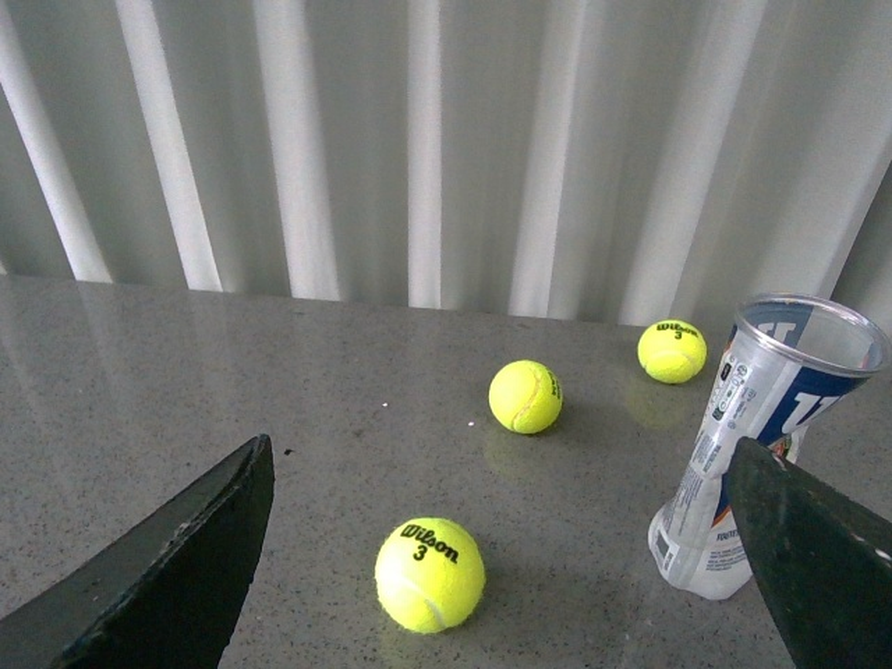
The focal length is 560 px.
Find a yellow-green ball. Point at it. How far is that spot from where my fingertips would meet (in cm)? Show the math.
Where the fingertips would meet: at (494, 460), depth ≈ 10.2 cm
Yellow-green ball: at (671, 344), depth ≈ 58.0 cm
Ahead = object depth - fingertip depth = 58.0 - 10.2 = 47.8 cm
Right of the fingertips ≈ 22.7 cm
Down from the fingertips ≈ -1.9 cm
Straight-line distance = √(ahead² + right² + down²) = √(47.8² + 22.7² + (-1.9)²) = 53.0 cm
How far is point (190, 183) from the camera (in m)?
0.648
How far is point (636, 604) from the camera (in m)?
0.375
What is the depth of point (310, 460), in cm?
47.7
